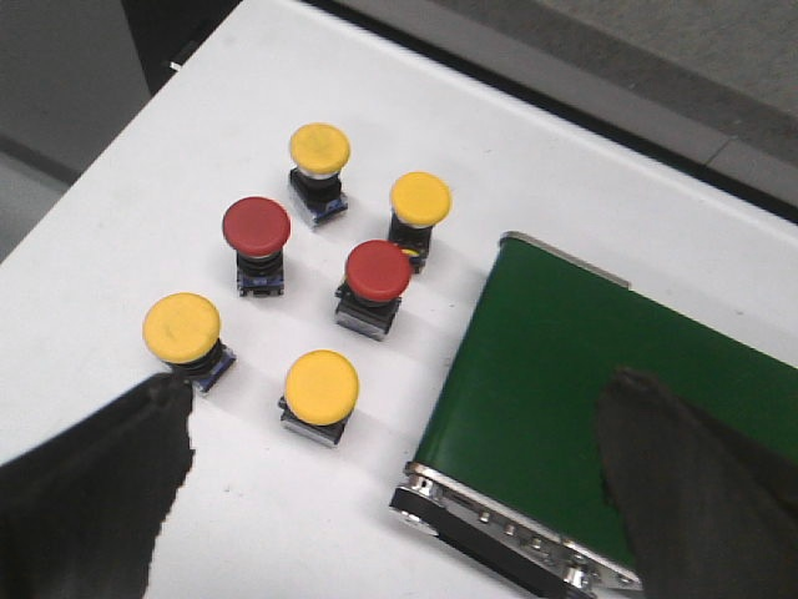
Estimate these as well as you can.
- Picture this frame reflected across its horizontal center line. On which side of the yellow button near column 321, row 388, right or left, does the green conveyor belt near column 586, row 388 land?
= right
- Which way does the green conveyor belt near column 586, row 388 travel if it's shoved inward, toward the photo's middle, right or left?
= left
